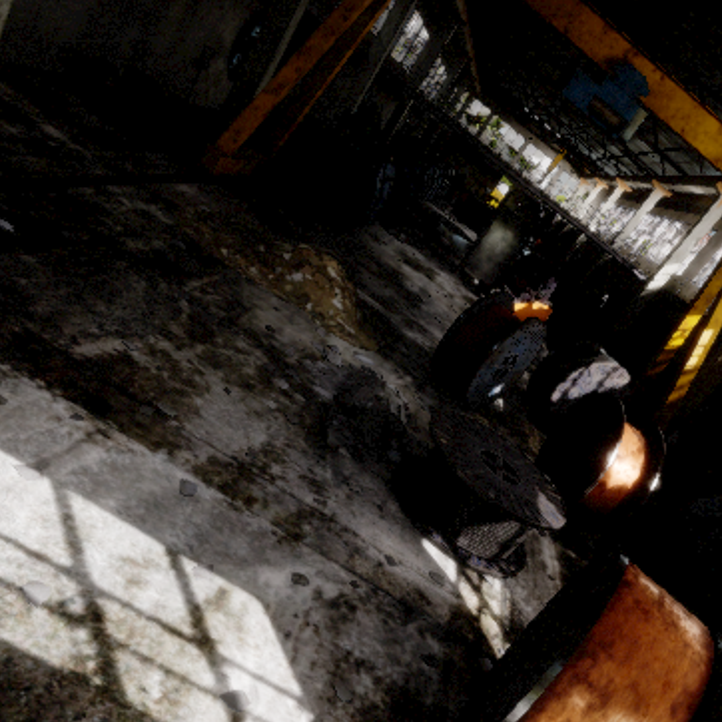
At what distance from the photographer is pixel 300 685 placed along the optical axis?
14.5 ft

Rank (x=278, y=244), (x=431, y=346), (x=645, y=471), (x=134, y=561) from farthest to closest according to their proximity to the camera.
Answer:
(x=431, y=346) → (x=278, y=244) → (x=645, y=471) → (x=134, y=561)

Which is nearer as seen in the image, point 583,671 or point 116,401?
point 583,671

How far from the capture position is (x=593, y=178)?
52.8m

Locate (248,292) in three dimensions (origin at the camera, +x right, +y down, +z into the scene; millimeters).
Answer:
(-1646, -970, 10423)

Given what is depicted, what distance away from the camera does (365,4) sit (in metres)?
13.7

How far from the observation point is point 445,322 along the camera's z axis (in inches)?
651

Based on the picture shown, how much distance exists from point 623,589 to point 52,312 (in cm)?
596

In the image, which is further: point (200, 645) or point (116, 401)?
point (116, 401)

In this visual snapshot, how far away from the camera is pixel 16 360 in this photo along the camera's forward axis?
6.01 metres

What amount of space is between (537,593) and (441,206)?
3558cm

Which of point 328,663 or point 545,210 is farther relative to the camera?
point 545,210

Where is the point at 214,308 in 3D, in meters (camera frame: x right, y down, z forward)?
(-1.90, -0.63, 9.21)

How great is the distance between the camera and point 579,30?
44.1ft

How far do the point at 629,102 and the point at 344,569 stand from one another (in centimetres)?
1181

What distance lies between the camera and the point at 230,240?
11.6 meters

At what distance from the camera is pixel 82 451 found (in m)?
5.42

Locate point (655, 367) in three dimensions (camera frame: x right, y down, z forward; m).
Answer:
(7.56, 0.19, 15.58)

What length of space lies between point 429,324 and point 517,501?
868 cm

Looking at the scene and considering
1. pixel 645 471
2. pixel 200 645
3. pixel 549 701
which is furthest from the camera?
pixel 645 471

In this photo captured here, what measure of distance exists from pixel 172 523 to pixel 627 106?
1249cm

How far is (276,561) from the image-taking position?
5445mm

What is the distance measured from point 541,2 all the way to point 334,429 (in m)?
10.4
